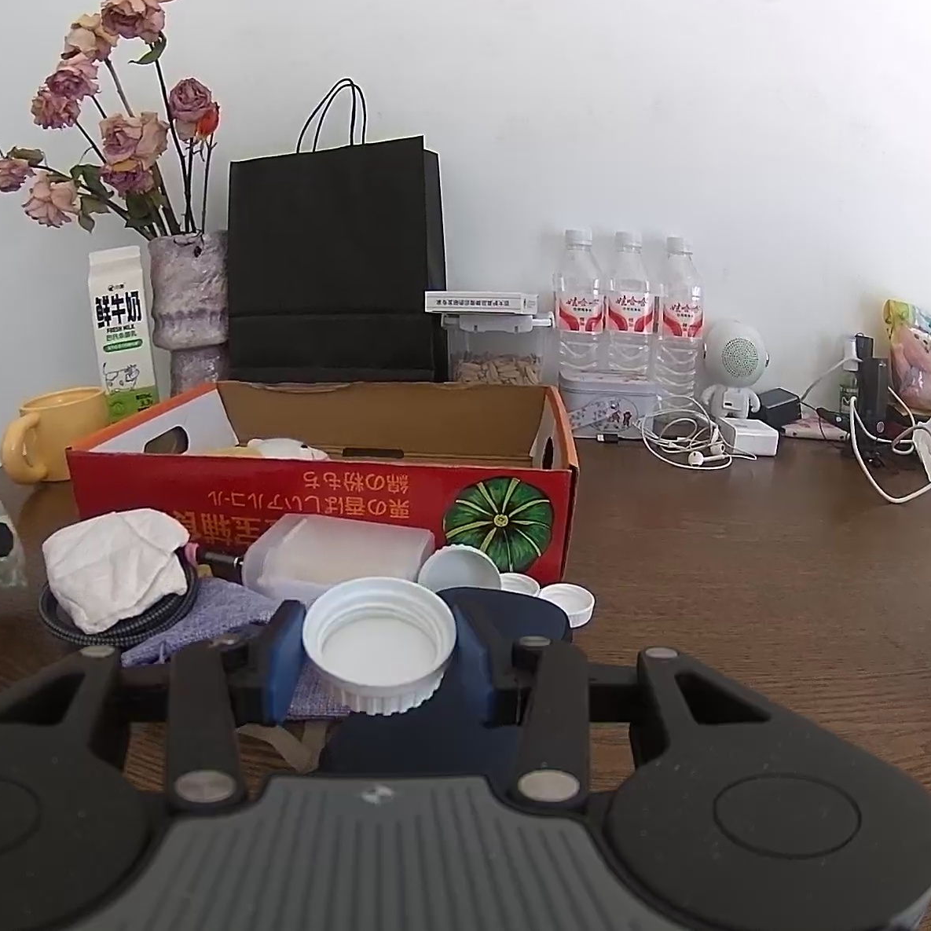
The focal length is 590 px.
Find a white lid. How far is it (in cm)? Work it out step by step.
Location: (459, 563)
Edge pixels: (421, 568), (496, 566)
Size in pixels = √((496 − 421)² + (568 − 566)²) = 75 px
Physical size ≈ 3.7 cm
Depth = focal length × physical size ÷ size in pixels = 590 × 3.7 ÷ 75 = 29.1 cm
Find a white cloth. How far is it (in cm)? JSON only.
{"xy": [110, 567], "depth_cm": 27.4}
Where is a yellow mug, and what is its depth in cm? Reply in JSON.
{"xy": [53, 422], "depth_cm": 50.1}
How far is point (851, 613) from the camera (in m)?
0.255
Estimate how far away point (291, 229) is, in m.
0.637
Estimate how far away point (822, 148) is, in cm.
51.1
